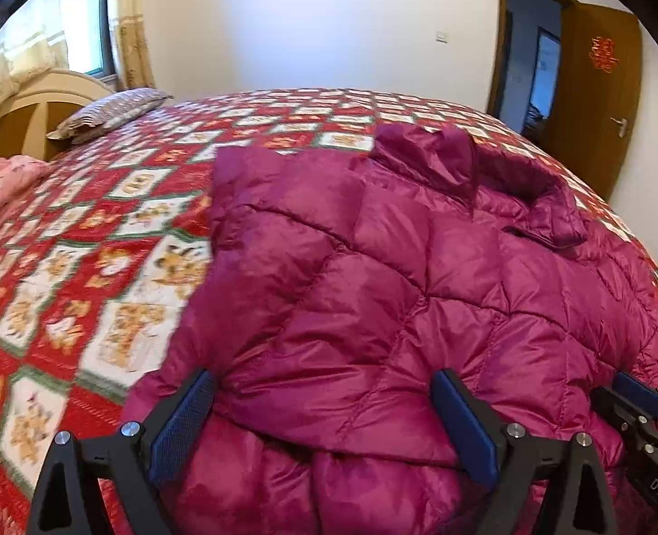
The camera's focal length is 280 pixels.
Looking at this photo, what's the depth of the point at (x=407, y=356)? A rough figure will do.

The point at (x=407, y=356) sits about 11 cm away.

Figure out whether the point at (x=281, y=179) or the point at (x=280, y=295) is nearer the camera.

It looks like the point at (x=280, y=295) is nearer.

What's the depth to the point at (x=405, y=337)? A rough figure will do.

11 cm or so.

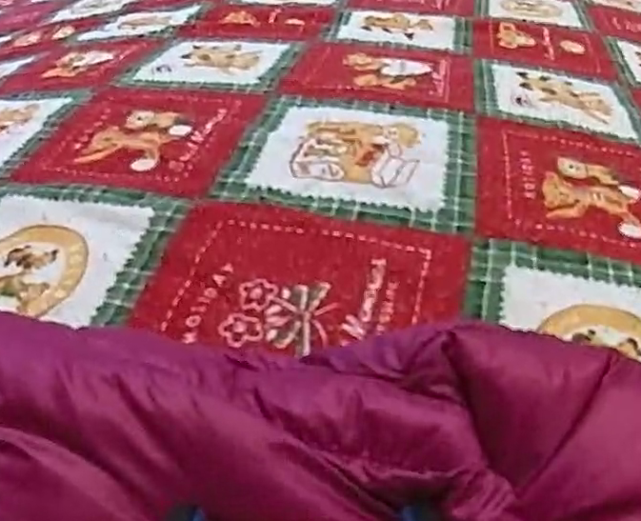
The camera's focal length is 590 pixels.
Looking at this photo, what's the depth of the point at (x=58, y=213)? A rough figure will do.

The point at (x=58, y=213) sits about 21 cm away.

Figure out whether the point at (x=194, y=293) or the point at (x=362, y=142) is nearer the camera.

It looks like the point at (x=194, y=293) is nearer.

What's the depth to the point at (x=86, y=500)? A rough figure will do.

11 cm or so.

